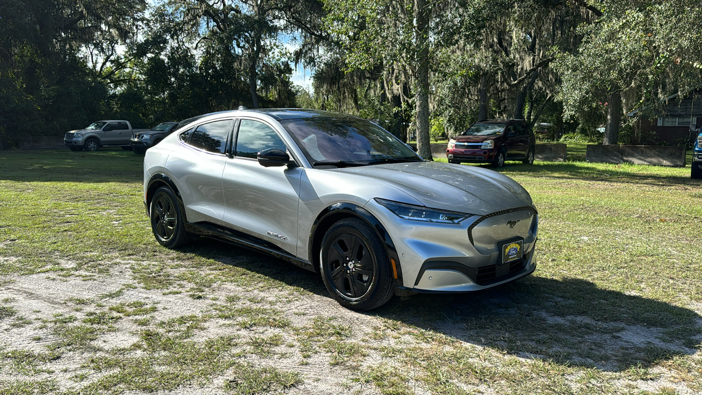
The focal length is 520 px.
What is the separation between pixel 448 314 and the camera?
4188 mm

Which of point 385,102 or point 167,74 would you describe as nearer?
point 385,102

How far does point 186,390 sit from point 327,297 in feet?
5.99

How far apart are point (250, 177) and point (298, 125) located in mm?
689

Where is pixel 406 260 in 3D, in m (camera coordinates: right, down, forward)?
(0.41, 0.46, 3.80)

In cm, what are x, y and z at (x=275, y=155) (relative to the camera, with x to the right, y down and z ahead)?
(-66, -37, 458)

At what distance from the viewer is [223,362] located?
10.7 feet

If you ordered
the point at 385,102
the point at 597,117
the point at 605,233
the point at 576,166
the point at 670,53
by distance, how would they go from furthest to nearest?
the point at 597,117
the point at 385,102
the point at 576,166
the point at 670,53
the point at 605,233

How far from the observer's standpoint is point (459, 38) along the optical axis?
18.4 metres

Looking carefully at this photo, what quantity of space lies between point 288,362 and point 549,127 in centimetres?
5461

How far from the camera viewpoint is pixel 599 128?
1727 inches

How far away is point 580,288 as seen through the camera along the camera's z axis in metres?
4.80

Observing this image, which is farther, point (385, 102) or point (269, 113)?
point (385, 102)

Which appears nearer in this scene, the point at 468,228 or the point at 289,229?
the point at 468,228

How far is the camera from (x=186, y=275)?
514cm

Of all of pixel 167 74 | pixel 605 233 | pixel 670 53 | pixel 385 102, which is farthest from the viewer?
pixel 167 74

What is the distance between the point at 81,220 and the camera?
7.74 m

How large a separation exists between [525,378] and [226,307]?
236cm

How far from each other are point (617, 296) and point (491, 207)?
1612 millimetres

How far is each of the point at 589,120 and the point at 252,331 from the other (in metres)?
43.3

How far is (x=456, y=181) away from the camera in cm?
431

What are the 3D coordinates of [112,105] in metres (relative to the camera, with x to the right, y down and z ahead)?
(-16.34, -6.29, 35.78)

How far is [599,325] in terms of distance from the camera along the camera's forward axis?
13.0 ft
